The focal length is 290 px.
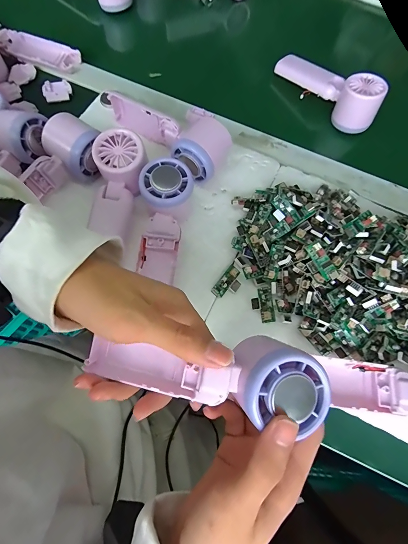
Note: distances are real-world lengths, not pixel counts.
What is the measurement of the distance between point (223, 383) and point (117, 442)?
0.739 ft

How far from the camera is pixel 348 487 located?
1.773ft

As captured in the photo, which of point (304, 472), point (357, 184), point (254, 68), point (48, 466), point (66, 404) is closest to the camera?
point (304, 472)

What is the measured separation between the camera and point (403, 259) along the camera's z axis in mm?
269

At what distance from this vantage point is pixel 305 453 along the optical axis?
0.193m

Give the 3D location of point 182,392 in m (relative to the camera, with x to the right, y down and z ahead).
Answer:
(-0.015, 0.084, 0.199)

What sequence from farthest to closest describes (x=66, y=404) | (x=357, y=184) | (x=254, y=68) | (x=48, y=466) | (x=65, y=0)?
(x=254, y=68) > (x=65, y=0) > (x=357, y=184) > (x=66, y=404) > (x=48, y=466)

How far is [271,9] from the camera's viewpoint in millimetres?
655

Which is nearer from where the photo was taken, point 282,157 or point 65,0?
point 282,157

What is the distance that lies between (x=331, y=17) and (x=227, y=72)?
0.264 metres

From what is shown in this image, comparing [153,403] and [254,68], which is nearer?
[153,403]

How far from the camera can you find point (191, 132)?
1.057ft

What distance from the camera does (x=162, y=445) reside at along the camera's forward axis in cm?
39.0

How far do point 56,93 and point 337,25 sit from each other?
2.208 ft

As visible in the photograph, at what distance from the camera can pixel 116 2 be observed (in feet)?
1.538

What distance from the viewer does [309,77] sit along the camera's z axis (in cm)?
41.1

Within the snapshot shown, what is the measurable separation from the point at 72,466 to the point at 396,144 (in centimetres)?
96.7

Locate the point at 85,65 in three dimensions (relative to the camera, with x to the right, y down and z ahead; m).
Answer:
(-0.178, -0.310, 0.430)

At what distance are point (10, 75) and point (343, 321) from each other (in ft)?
1.778

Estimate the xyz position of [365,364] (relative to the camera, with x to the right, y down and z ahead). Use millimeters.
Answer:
(154, 88, 273)

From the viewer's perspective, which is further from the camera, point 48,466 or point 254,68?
point 254,68

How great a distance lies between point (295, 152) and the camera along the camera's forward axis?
39.7 cm

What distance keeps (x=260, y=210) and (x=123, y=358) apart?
8.38 inches
